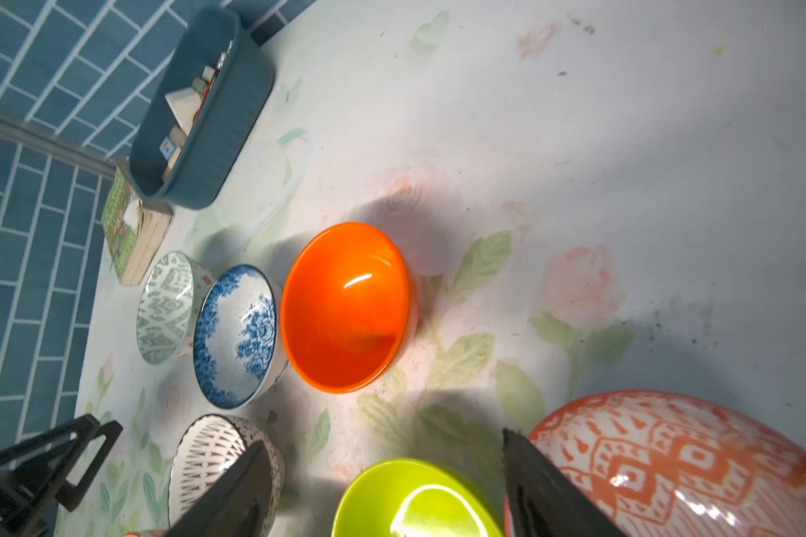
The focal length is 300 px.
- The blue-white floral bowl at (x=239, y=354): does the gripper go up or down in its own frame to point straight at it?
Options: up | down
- down
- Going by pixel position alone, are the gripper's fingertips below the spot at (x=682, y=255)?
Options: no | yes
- yes
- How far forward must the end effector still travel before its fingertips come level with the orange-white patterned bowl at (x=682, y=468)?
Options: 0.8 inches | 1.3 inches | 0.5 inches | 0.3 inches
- 1.3 inches
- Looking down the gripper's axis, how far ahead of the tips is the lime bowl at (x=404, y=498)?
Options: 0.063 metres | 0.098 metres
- 0.063 metres
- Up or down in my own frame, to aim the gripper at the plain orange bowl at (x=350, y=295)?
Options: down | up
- down
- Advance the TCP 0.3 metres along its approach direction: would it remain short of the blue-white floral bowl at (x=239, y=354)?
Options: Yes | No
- No
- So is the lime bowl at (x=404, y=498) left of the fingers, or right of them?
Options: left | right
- right
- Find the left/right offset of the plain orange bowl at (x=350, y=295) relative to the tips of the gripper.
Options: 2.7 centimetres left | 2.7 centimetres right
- 2.7 centimetres left
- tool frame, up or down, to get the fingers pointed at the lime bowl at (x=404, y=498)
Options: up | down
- down
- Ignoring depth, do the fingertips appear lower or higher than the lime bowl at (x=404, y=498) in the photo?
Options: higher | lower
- higher
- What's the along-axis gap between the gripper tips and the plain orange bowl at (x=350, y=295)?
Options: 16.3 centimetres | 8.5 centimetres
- 16.3 centimetres
